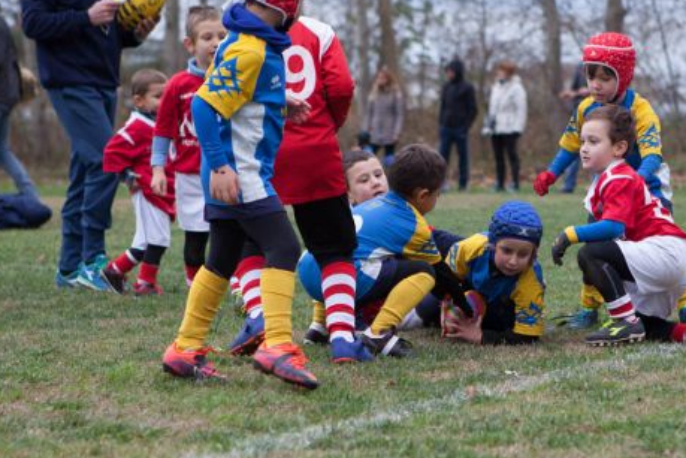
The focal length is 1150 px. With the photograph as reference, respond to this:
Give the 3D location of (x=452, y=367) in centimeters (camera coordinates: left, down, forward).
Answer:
(-45, 57, 478)

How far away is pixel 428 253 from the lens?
5.38m

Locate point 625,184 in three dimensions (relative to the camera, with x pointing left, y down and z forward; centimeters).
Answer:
(-128, -20, 528)

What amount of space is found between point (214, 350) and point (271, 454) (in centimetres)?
173

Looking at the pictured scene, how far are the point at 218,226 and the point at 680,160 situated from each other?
64.1ft

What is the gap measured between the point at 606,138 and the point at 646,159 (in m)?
0.46

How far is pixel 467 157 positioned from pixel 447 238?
13.1 m

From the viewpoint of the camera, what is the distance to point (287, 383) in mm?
4396

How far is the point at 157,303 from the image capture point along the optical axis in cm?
688

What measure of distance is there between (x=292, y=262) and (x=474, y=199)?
11.6 meters

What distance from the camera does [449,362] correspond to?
487 cm

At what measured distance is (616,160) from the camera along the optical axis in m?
5.48

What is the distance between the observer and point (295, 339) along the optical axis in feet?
18.2

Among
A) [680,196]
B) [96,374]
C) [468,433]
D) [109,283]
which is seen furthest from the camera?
[680,196]

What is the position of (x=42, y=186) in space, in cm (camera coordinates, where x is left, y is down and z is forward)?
(556, -79, 2120)

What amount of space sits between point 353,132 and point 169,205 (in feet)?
59.5

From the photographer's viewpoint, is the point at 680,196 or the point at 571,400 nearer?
the point at 571,400

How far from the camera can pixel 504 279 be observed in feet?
17.5

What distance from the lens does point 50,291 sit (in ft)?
24.3

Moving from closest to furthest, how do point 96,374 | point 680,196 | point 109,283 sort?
point 96,374 < point 109,283 < point 680,196

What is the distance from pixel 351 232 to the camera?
5.00 m

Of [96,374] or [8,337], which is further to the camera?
[8,337]

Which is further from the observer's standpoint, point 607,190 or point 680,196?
point 680,196
